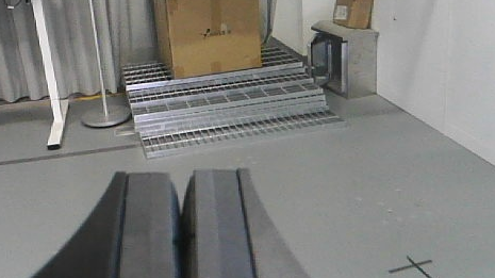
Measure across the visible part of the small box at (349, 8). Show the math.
Physical size ≈ 20.3 cm
Edges: (334, 6), (370, 11)
Size in pixels = sqrt((370 - 334)^2 + (11 - 6)^2) = 36 px
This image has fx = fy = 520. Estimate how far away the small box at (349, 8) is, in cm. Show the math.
Depth = focal length * physical size / size in pixels = 520 * 20.3 / 36 = 293.2 cm
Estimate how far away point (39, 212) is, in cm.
199.3
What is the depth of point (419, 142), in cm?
228.7
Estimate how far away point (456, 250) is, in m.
1.582
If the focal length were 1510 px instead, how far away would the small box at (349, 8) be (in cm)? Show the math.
Depth = focal length * physical size / size in pixels = 1510 * 20.3 / 36 = 851.5 cm
